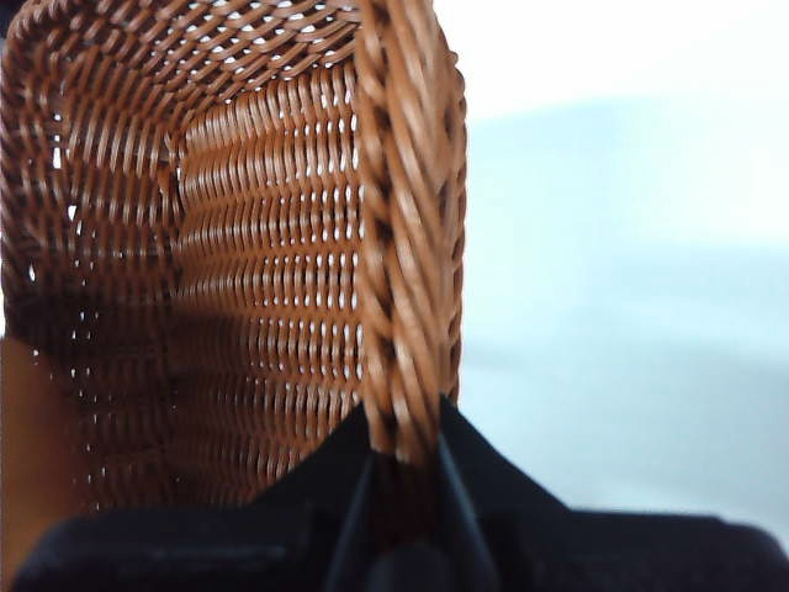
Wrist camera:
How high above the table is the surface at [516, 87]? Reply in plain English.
It's 0.0 cm up.
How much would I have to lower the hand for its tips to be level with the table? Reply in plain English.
I'd estimate 16.7 cm.
